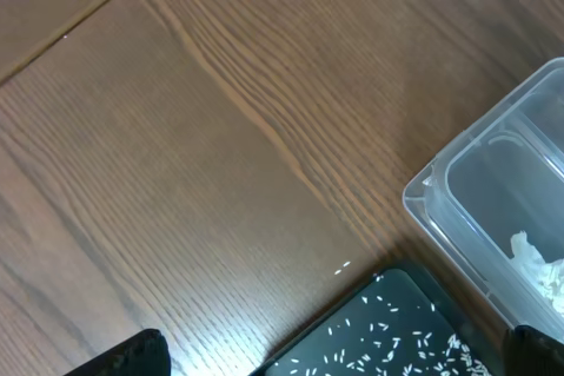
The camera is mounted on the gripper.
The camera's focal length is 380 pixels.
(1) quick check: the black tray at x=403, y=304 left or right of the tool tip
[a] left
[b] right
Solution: b
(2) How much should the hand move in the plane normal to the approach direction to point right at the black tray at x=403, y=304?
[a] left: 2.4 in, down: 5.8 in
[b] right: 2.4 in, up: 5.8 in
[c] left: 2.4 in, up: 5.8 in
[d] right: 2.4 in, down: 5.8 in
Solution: d
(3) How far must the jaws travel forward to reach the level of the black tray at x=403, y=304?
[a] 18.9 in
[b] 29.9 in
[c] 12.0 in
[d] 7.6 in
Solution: d
